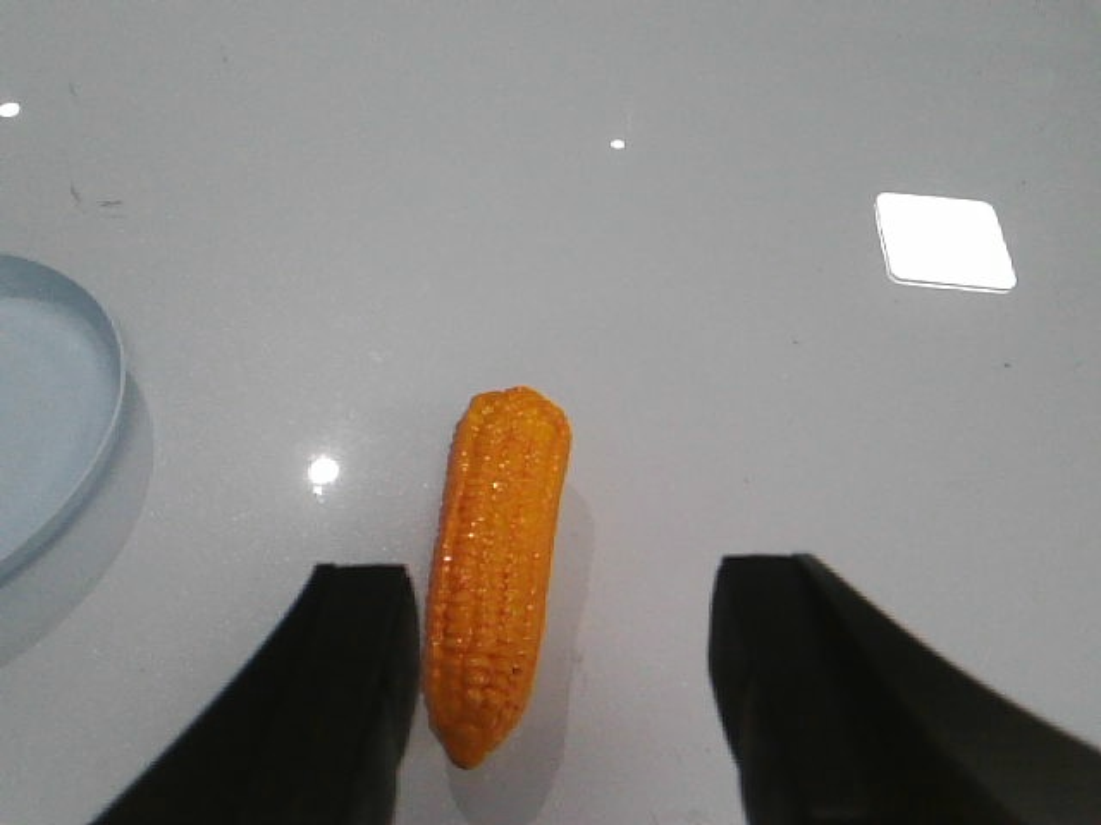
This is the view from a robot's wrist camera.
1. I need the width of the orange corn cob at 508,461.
4.0 cm.
